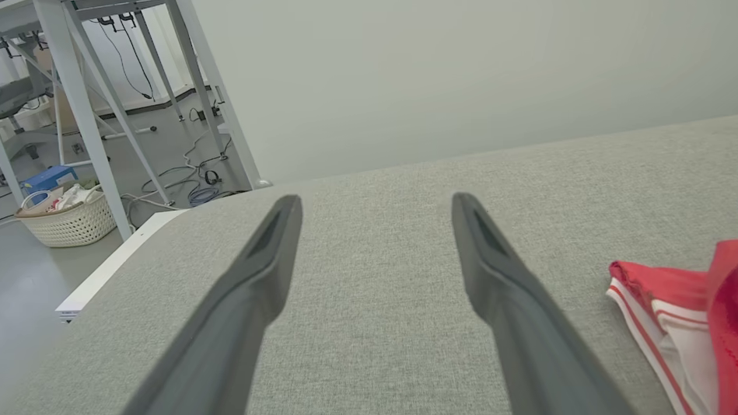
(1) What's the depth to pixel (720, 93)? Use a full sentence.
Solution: The image puts pixel (720, 93) at a depth of 23.5 inches.
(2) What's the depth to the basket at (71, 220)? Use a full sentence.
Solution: The image puts the basket at (71, 220) at a depth of 50.6 inches.
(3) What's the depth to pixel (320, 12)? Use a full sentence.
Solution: The image puts pixel (320, 12) at a depth of 24.1 inches.
